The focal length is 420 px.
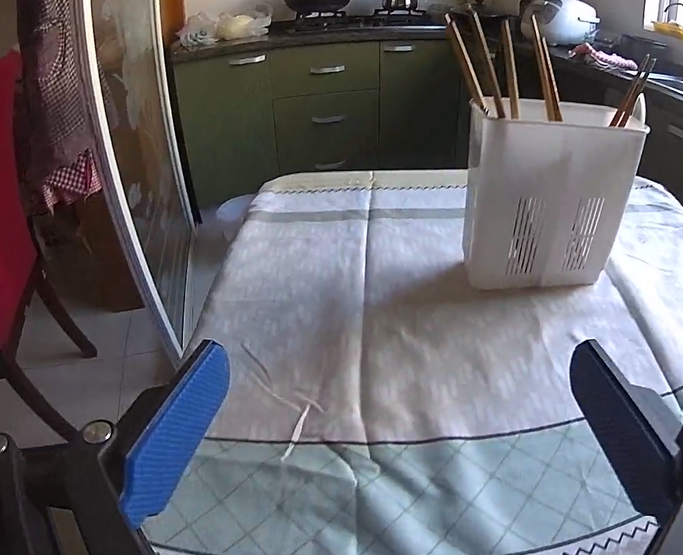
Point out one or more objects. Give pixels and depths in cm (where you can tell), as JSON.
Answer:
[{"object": "glass sliding door", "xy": [131, 91]}, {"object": "cloth-covered table", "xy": [403, 363], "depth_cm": 30.0}, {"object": "white plastic utensil holder", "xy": [551, 199], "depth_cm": 28.9}]

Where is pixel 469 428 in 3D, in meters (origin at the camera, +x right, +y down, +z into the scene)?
(0.080, 0.100, 0.251)

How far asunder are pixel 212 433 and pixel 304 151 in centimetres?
166.9

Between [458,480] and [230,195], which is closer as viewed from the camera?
[458,480]

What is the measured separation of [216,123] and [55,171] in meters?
0.78

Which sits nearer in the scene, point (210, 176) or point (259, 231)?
point (259, 231)

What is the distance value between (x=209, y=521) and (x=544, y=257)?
0.32 metres

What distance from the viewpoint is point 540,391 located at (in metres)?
0.26

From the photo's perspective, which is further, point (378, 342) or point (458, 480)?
point (378, 342)

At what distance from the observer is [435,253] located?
15.87 inches

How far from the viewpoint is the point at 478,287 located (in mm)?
353

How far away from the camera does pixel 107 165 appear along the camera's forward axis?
0.75 meters

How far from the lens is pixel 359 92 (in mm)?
1673

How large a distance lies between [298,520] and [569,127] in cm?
31.0

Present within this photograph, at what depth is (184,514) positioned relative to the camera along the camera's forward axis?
212 mm

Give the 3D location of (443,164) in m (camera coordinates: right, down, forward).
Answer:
(0.509, -0.564, 1.995)

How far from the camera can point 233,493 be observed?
22.5 cm

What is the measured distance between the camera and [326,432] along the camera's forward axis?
258 millimetres
